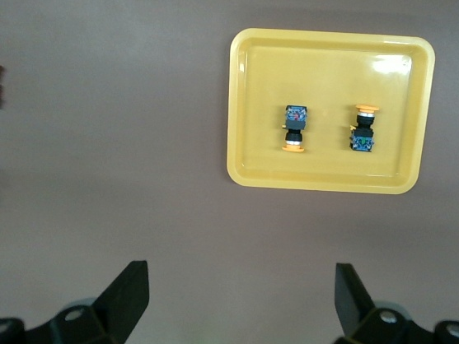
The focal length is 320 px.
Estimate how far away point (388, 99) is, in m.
0.56
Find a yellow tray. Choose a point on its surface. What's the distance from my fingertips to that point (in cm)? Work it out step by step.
Where the fingertips would meet: at (244, 270), depth ≈ 16.4 cm
Yellow tray: at (330, 70), depth ≈ 54.8 cm
Forward = object depth - fingertip depth = 54.8 - 16.4 = 38.4 cm
Right of the fingertips ≈ 12.1 cm
Down from the fingertips ≈ -20.4 cm
Total distance = √(forward² + right² + down²) = √(38.4² + 12.1² + (-20.4)²) = 45.1 cm
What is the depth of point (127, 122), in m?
0.57
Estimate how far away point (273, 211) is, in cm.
59.5
